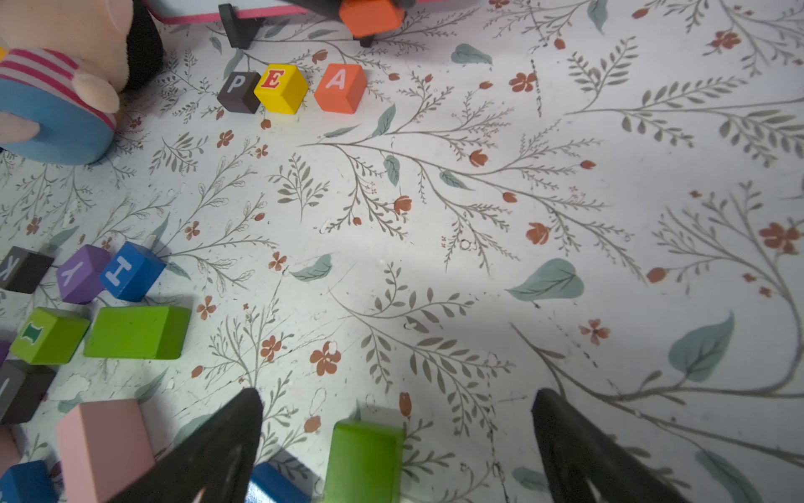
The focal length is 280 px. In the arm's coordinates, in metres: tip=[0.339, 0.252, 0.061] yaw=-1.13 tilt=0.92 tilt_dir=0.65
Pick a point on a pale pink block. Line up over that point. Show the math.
Pale pink block: at (104, 447)
Spot straight below the gripper: (424, 402)
Error right in the picture ≈ -0.161 m
Error up in the picture ≈ -0.022 m
Picture right, in the arm's axes = (cos(yaw), sin(yaw)) = (cos(-1.13), sin(-1.13)) = (0.427, -0.904)
Picture up, in the arm's axes = (-sin(yaw), cos(yaw)) = (0.904, 0.427)
Move = error right × picture right + error up × picture up = -0.161 × (0.427, -0.904) + (-0.022) × (0.904, 0.427) = (-0.089, 0.136) m
New position = tip + move = (0.339, 0.252) + (-0.089, 0.136) = (0.250, 0.388) m
Length of the move = √((-0.089)² + 0.136²) = 0.163 m
Already lined up (within 0.02 m)? 0.163 ≥ 0.02, so no
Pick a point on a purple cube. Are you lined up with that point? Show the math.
Purple cube: at (79, 271)
Spot straight below the gripper: (424, 402)
Error right in the picture ≈ -0.247 m
Error up in the picture ≈ 0.076 m
Picture right, in the arm's axes = (cos(yaw), sin(yaw)) = (cos(-1.13), sin(-1.13)) = (0.427, -0.904)
Picture up, in the arm's axes = (-sin(yaw), cos(yaw)) = (0.904, 0.427)
Move = error right × picture right + error up × picture up = -0.247 × (0.427, -0.904) + 0.076 × (0.904, 0.427) = (-0.037, 0.256) m
New position = tip + move = (0.339, 0.252) + (-0.037, 0.256) = (0.302, 0.508) m
Length of the move = √((-0.037)² + 0.256²) = 0.259 m
Lined up (within 0.02 m)? 0.259 ≥ 0.02, so no
